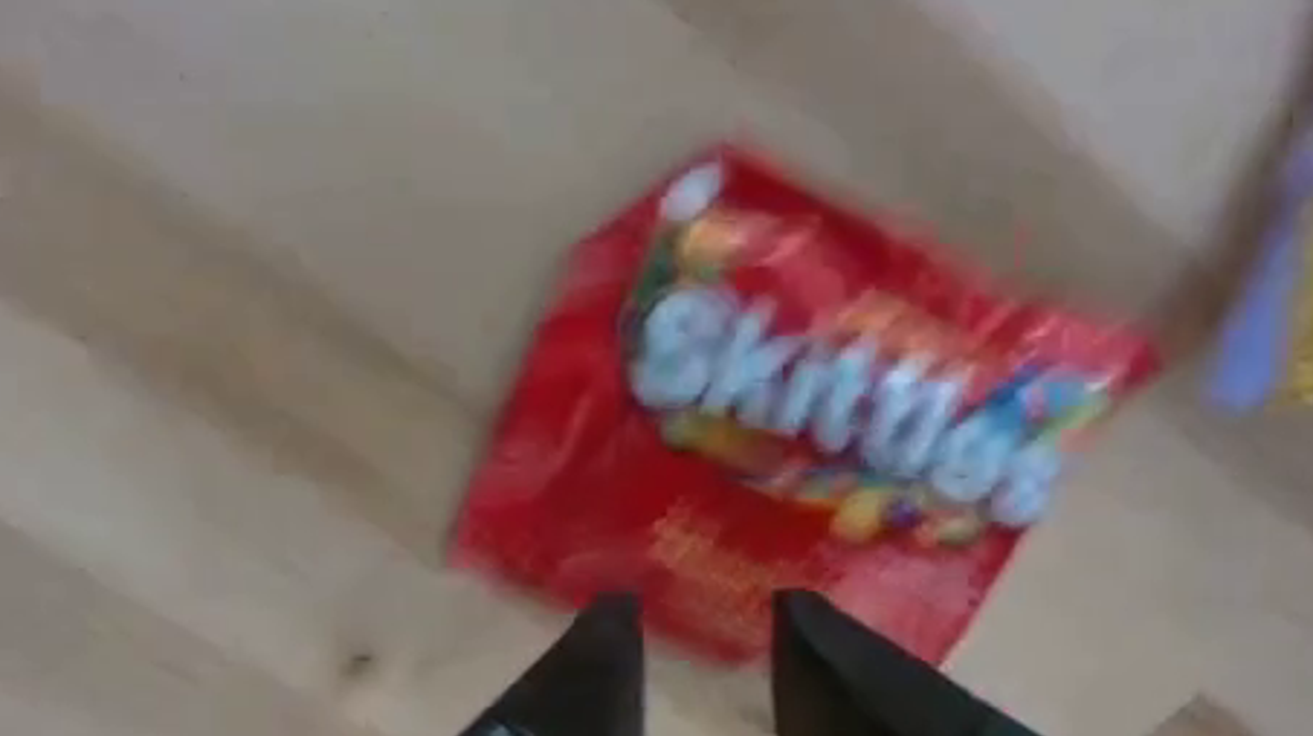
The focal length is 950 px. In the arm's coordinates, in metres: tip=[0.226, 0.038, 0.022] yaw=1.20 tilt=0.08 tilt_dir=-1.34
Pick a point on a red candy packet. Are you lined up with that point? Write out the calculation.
Red candy packet: pixel (801, 415)
Where the gripper would land: (724, 545)
Offset right in the image: about 0.009 m
Offset up in the image: about 0.020 m
Image right, in the arm's axes = (cos(yaw), sin(yaw)) = (cos(1.20), sin(1.20)) = (0.362, 0.932)
Image up, in the arm's axes = (-sin(yaw), cos(yaw)) = (-0.932, 0.362)
Move = offset right * image right + offset up * image up = 0.009 * (0.362, 0.932) + 0.020 * (-0.932, 0.362) = (-0.015, 0.016) m
Target = tip + move = (0.226, 0.038) + (-0.015, 0.016) = (0.211, 0.054) m
Length of the move = sqrt((-0.015)^2 + 0.016^2) = 0.022 m
Lined up (within 0.02 m)? 0.022 >= 0.02, so no
